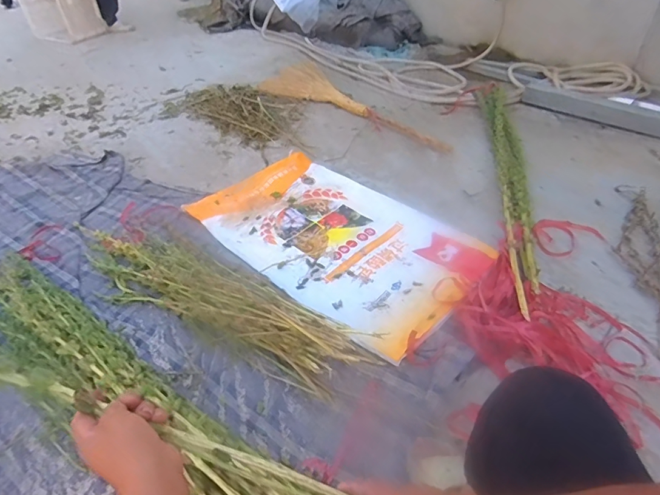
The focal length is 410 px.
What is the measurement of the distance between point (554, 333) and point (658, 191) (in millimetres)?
988

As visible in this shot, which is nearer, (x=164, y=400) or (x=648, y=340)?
(x=164, y=400)

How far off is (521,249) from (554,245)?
16.9cm

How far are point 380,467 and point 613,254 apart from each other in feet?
3.189

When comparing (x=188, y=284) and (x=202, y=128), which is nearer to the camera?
(x=188, y=284)

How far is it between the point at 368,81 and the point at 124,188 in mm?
1492

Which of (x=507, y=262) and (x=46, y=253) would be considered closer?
(x=507, y=262)

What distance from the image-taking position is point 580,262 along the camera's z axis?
120.3 centimetres

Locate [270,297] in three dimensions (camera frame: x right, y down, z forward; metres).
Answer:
(-0.132, 0.112, 0.924)

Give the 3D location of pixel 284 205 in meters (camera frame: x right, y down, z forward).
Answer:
(-0.160, -0.148, 1.452)

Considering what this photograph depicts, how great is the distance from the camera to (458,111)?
2070mm

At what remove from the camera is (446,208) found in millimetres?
1450

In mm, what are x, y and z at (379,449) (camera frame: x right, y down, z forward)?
(100, 407, 827)

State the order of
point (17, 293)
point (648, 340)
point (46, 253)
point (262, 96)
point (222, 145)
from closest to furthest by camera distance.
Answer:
point (648, 340)
point (17, 293)
point (46, 253)
point (222, 145)
point (262, 96)

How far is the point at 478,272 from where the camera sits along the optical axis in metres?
1.164

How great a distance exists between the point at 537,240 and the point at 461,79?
157.5 centimetres

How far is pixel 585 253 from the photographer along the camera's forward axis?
1232mm

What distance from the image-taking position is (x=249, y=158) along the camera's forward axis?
1.734m

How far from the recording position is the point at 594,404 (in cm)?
43.9

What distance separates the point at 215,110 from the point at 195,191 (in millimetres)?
654

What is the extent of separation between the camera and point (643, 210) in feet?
4.563

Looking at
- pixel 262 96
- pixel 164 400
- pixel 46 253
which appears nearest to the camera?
pixel 164 400

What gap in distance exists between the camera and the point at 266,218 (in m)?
1.401
